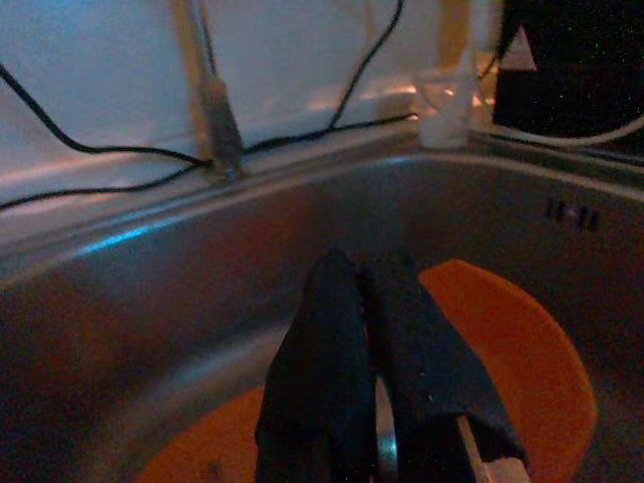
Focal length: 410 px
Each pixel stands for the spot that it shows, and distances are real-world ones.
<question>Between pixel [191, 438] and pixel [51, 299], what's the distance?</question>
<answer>about 0.154 meters</answer>
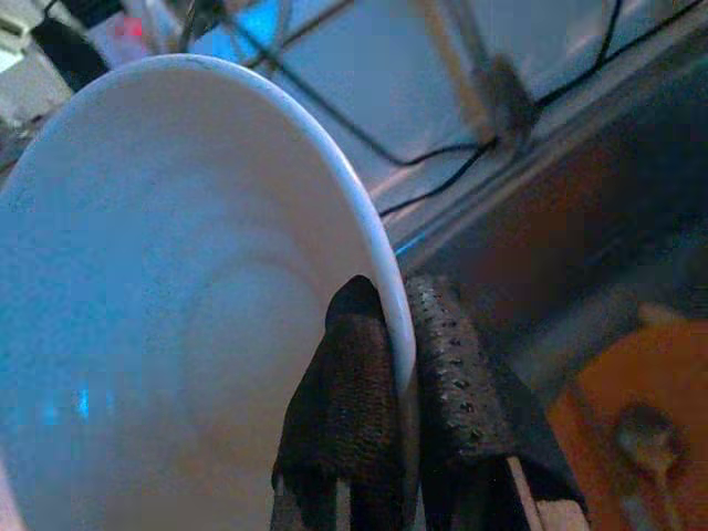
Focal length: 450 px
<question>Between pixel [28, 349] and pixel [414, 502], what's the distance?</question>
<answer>about 0.145 meters</answer>
